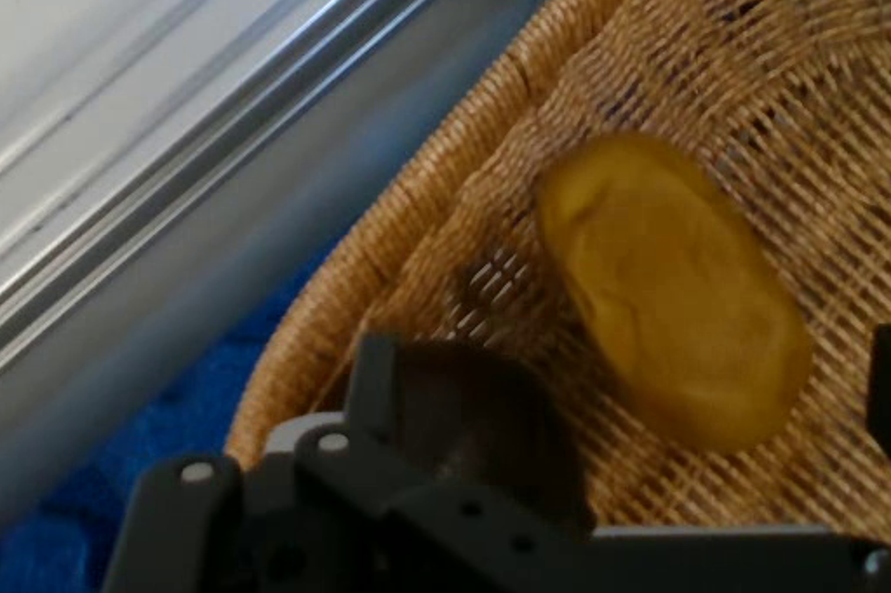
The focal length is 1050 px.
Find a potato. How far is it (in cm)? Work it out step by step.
Position in the image: (669, 286)
Endpoints: (593, 139), (759, 445)
Size in pixels = sqrt((759 - 593)^2 + (445 - 139)^2) = 348 px
Real size: about 9.0 cm
Depth = focal length * real size / size in pixels = 1050 * 9.0 / 348 = 27.2 cm
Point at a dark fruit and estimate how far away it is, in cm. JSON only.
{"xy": [486, 414], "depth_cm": 26.2}
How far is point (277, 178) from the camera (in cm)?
50.9
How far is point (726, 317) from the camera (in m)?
0.266
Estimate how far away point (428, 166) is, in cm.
28.3
